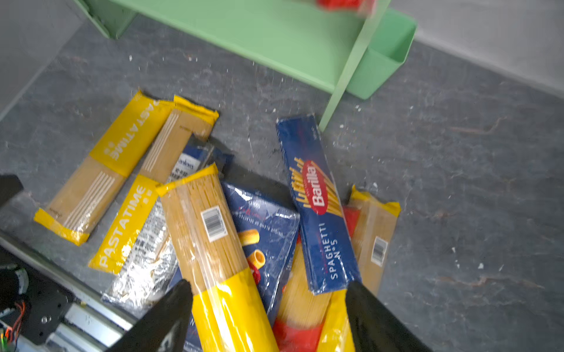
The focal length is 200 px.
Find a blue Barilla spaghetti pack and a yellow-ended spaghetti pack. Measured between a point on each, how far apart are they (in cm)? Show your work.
Blue Barilla spaghetti pack: at (332, 267), depth ≈ 26.5 cm
Yellow-ended spaghetti pack: at (73, 213), depth ≈ 32.2 cm
Gap across the image ≈ 40.9 cm
Depth gap = 32.2 - 26.5 = 5.7 cm
Distance = √(gap across the image² + depth gap²) = √(40.9² + 5.7²) = 41.3 cm
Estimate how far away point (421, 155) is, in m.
0.38
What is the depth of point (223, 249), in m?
0.25
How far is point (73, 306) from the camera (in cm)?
31.4
